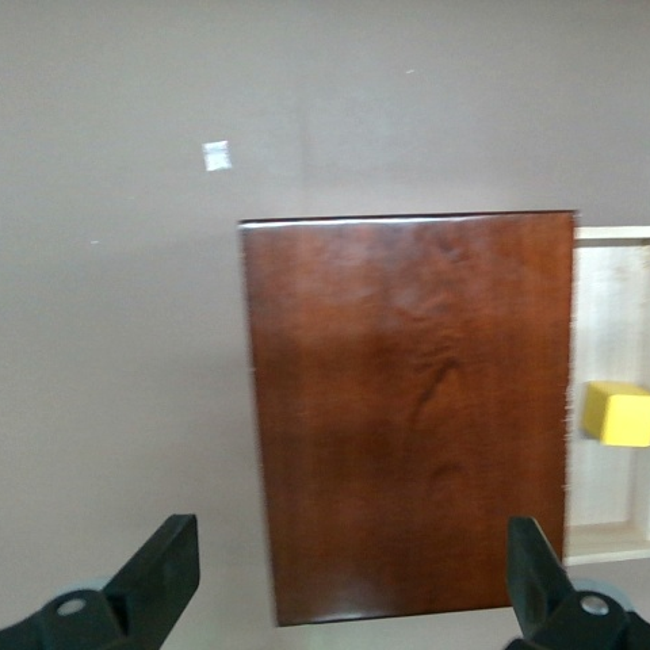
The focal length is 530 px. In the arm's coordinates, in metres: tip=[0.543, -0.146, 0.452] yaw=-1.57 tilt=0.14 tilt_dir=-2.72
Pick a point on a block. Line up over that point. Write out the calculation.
Block: at (622, 412)
Spot straight below the gripper: (355, 343)
Offset right in the picture ≈ 0.239 m
Offset up in the picture ≈ -0.083 m
Picture right, in the arm's axes = (cos(yaw), sin(yaw)) = (cos(-1.57), sin(-1.57)) = (0.001, -1.000)
Picture up, in the arm's axes = (-sin(yaw), cos(yaw)) = (1.000, 0.001)
Move = offset right * picture right + offset up * picture up = 0.239 * (0.001, -1.000) + (-0.083) * (1.000, 0.001) = (-0.083, -0.239) m
Goal = tip + move = (0.543, -0.146) + (-0.083, -0.239) = (0.460, -0.385) m
Length of the move = sqrt((-0.083)^2 + (-0.239)^2) = 0.253 m
Lined up to begin with (within 0.02 m)? 0.253 >= 0.02, so no
